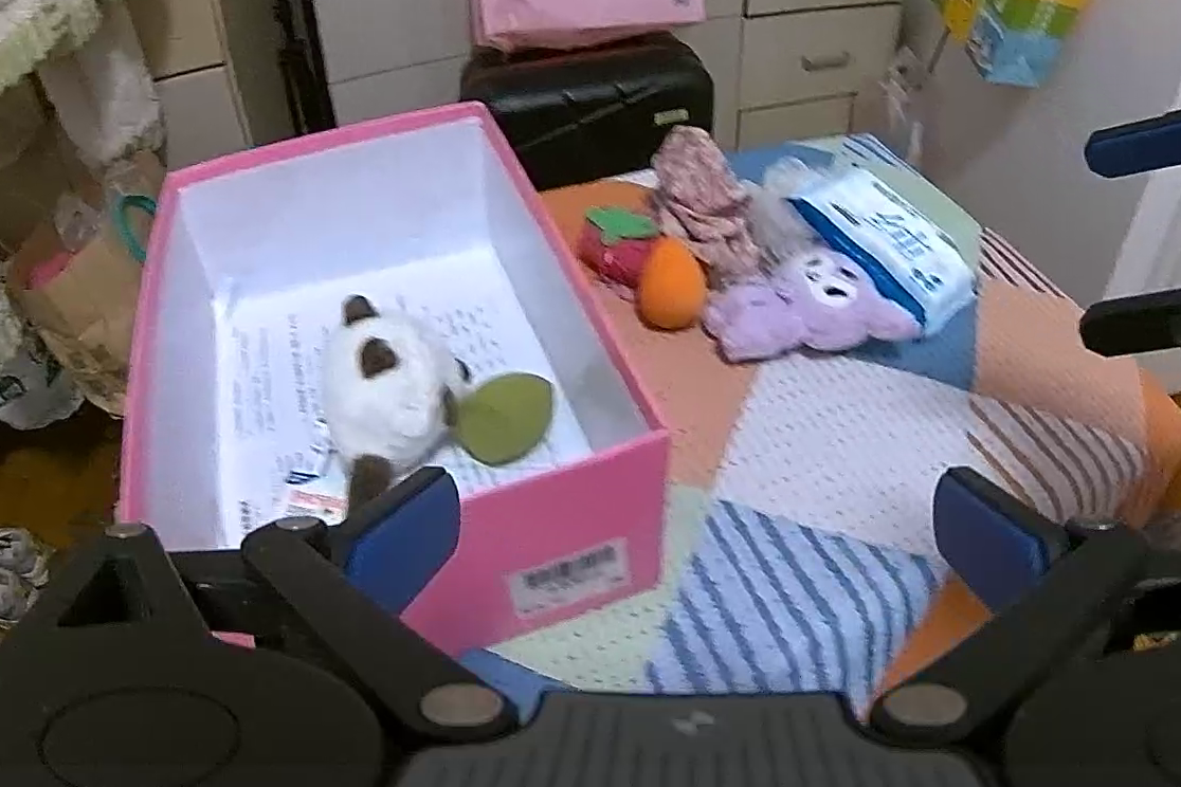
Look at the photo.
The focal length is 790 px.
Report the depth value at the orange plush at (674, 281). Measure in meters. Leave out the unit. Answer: 0.461
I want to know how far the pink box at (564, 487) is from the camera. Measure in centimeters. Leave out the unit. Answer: 26.2
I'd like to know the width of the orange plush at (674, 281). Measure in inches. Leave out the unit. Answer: 1.6
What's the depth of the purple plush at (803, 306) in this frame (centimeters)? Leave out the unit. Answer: 44.8
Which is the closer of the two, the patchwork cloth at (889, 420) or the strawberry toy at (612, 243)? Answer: patchwork cloth
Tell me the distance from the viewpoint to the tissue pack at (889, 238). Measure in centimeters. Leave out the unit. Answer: 48.8
